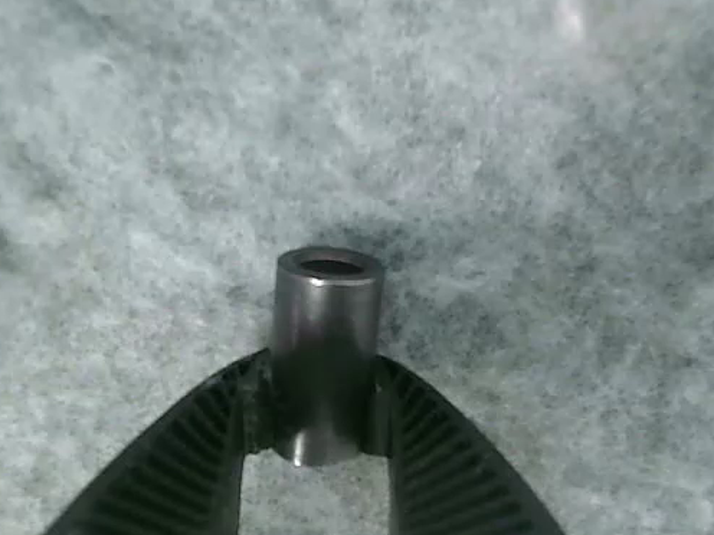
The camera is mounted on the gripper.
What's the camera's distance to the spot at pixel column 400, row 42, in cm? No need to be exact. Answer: 11 cm
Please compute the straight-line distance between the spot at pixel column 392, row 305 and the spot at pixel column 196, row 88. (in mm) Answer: 53 mm
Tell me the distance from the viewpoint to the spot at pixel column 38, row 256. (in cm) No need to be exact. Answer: 12 cm
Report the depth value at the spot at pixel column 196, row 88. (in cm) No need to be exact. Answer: 11 cm
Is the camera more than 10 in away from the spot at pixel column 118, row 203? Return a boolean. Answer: False
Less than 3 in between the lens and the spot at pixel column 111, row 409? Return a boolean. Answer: False
